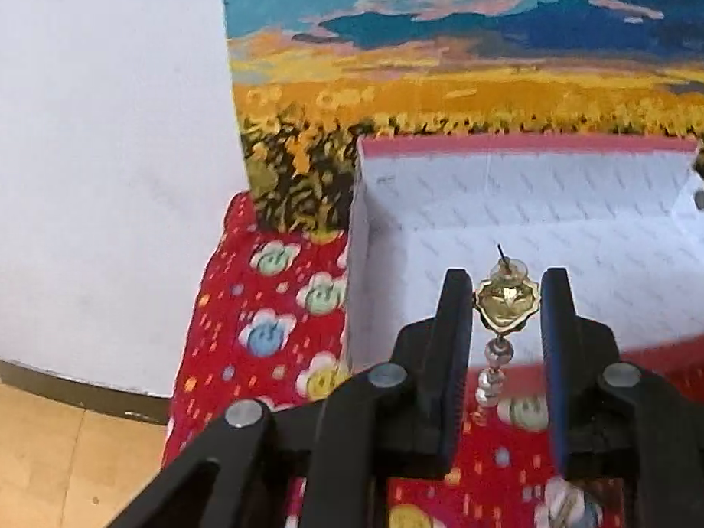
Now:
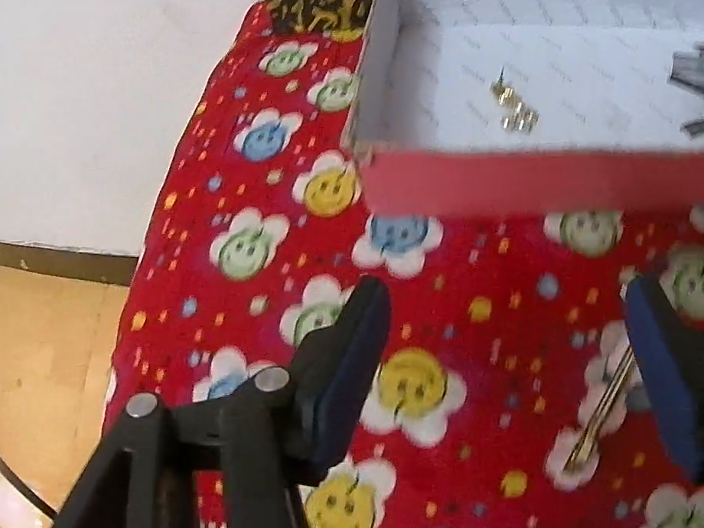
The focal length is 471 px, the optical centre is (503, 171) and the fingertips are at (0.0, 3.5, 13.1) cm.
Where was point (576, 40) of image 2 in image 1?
[518, 239]
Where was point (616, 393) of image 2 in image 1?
out of view
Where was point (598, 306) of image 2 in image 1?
[541, 468]
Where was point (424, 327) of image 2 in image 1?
[412, 489]
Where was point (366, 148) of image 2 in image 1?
[355, 352]
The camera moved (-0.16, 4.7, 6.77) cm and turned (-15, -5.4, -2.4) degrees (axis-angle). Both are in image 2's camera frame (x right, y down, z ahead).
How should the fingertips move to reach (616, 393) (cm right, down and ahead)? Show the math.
Same point in image 1: out of view, so can't triangulate
Depth ≈ 16.1 cm
Right of the camera ≈ 4.3 cm
Down from the camera ≈ 8.4 cm
Offset = (right, down, depth) − fingertips = (4.3, 8.4, 16.1) − (0.0, 3.5, 13.1) = (4.3, 4.9, 3.0) cm
Between the fingers? no
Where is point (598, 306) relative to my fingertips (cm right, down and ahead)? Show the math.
Same point in image 1: (541, 468)
Lens distortion: significant, but it mostly cancels in the depth
Without the rotation = (541, 468) rotated by (15, 5.4, 2.4) degrees = (571, 321)
Disparity in x = 571 − 598 = -27 px
Pixels from centre = 571 − 503 = 68 px
Depth = (focal length × move right − pixels from centre × move ahead) ÷ disparity = (471 × (-0.16) − 68 × 6.77) ÷ (-27) = (-75.36 − 460.36) ÷ (-27) = -535.72 ÷ (-27) = 19.8 cm
Right of the camera ≈ 4.2 cm
Down from the camera ≈ 5.9 cm
Offset = (right, down, depth) − fingertips = (4.2, 5.9, 19.8) − (0.0, 3.5, 13.1) = (4.2, 2.4, 6.7) cm
Between the fingers? no
